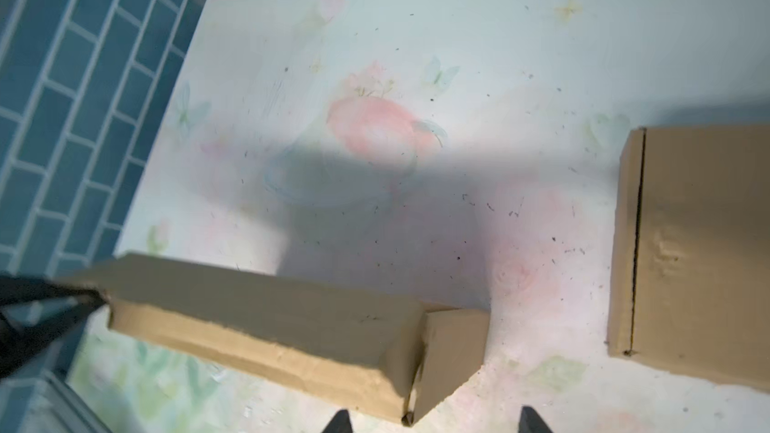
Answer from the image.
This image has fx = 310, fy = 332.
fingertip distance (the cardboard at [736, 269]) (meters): 0.233
